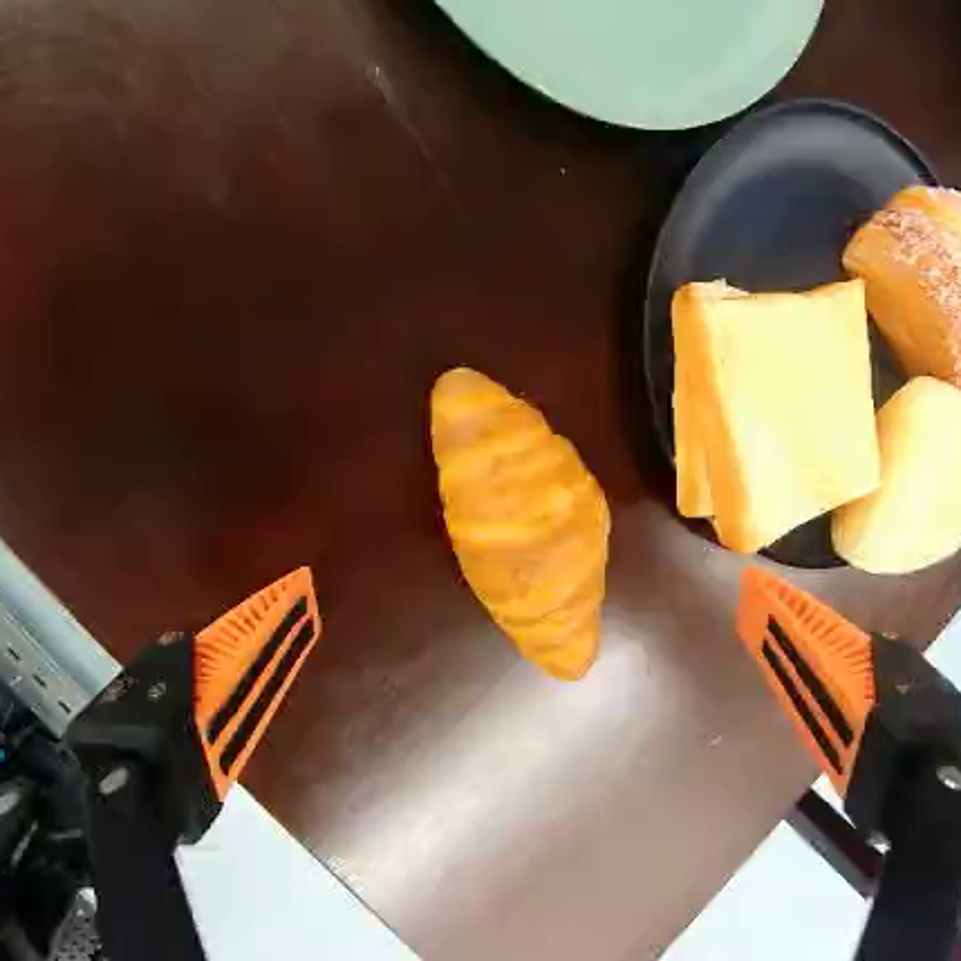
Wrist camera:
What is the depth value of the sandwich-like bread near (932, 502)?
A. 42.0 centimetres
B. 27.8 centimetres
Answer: B
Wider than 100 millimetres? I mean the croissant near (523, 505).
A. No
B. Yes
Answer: A
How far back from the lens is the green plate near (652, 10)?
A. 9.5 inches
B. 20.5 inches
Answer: A
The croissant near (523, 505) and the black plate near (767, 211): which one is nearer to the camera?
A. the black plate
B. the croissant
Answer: B
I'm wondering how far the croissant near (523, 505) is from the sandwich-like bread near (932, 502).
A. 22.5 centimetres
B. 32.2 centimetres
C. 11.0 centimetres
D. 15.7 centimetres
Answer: A
